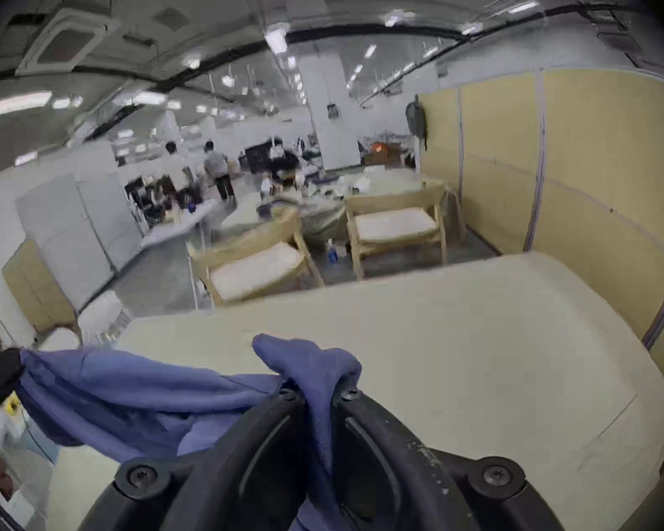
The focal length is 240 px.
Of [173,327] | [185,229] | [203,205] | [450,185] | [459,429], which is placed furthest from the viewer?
[450,185]

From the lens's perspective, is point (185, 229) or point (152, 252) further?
point (152, 252)

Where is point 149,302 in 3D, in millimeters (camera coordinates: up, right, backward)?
(-382, -1987, -2072)

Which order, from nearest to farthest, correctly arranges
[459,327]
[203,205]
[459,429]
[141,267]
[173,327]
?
[459,429], [459,327], [173,327], [203,205], [141,267]

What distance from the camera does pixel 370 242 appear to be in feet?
4.215

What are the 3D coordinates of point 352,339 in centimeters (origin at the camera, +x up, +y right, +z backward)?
(-20.5, 5.7, -63.7)

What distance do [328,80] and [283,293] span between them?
243.73 inches

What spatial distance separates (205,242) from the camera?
173.3 cm

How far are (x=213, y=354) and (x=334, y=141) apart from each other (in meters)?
6.248

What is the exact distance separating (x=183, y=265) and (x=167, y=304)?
0.944m

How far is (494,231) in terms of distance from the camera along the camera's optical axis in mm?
1613

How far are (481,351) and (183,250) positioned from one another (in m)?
3.889

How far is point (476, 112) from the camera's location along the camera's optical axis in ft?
4.704

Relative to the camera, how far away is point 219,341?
0.704 meters

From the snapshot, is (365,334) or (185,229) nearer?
(365,334)

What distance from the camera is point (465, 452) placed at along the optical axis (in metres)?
0.314

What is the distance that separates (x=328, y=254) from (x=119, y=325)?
5.084 feet

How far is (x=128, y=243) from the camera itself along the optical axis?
3.240 metres

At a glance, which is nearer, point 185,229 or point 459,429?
point 459,429

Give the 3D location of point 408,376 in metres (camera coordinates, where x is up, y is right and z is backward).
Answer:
(-0.259, 0.183, -0.504)

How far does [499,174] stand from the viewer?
4.639 feet

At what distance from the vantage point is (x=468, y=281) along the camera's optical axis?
0.758 meters

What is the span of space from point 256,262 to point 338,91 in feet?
19.605
